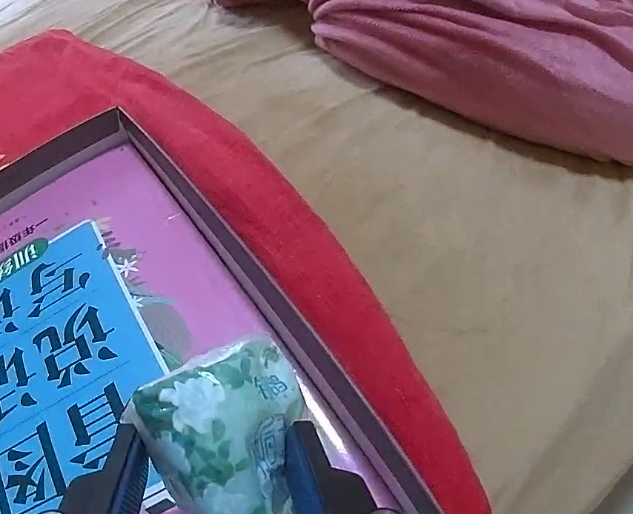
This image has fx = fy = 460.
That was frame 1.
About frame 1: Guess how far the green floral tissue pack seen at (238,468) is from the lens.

0.099 m

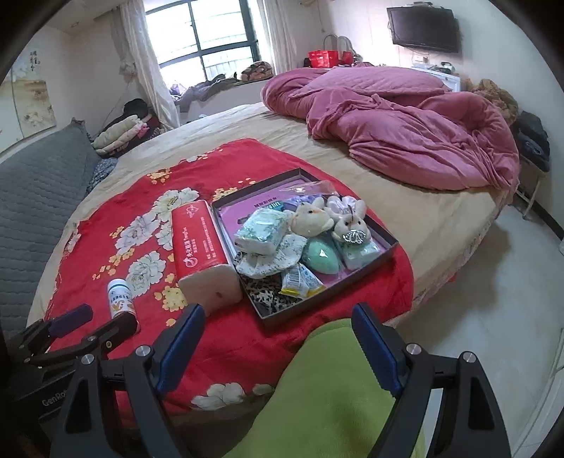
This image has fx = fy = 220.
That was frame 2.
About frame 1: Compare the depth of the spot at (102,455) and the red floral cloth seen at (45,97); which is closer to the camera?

the spot at (102,455)

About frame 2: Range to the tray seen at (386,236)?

0.306 m

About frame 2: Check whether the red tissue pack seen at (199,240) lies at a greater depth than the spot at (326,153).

no

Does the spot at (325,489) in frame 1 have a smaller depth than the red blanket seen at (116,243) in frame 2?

yes

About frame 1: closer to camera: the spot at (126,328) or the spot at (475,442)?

the spot at (475,442)

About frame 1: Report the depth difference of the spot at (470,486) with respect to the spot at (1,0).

-0.880 m

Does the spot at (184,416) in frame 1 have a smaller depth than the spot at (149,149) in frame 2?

yes

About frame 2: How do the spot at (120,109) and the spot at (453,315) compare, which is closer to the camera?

the spot at (453,315)

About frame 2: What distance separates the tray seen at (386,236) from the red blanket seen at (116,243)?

0.638 m

